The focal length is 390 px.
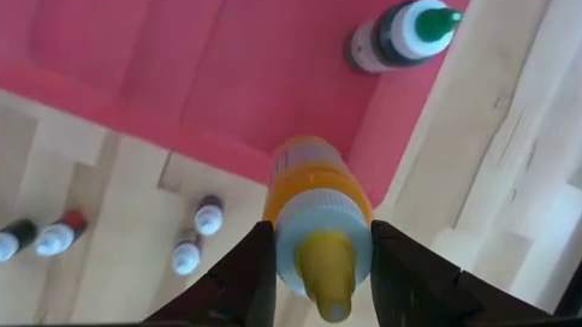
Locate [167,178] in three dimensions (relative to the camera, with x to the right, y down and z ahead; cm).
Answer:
(-8.9, 1.1, 28.3)

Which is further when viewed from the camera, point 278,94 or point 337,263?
point 278,94

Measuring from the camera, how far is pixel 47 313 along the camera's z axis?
28.8 cm

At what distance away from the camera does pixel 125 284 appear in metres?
0.29

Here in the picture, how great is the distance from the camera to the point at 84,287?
288 mm

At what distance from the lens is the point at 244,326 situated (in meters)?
0.06

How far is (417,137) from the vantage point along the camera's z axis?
0.987 feet

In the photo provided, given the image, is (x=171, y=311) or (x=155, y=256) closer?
(x=171, y=311)

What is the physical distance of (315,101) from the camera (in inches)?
11.29

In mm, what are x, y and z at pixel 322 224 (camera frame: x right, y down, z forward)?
(8, 15, 95)

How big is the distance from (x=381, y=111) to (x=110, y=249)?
0.23 meters

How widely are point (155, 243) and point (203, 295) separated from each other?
0.24 metres

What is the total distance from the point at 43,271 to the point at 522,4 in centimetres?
40.7

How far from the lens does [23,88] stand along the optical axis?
0.26 metres

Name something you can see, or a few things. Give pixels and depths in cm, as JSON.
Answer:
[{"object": "green cap", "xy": [403, 30], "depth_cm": 19.2}, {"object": "food coloring bottle", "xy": [318, 220], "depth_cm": 9.5}]

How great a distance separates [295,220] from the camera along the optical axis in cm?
9.6

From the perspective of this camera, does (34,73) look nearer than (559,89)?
Yes

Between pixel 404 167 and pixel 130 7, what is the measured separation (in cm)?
22.6
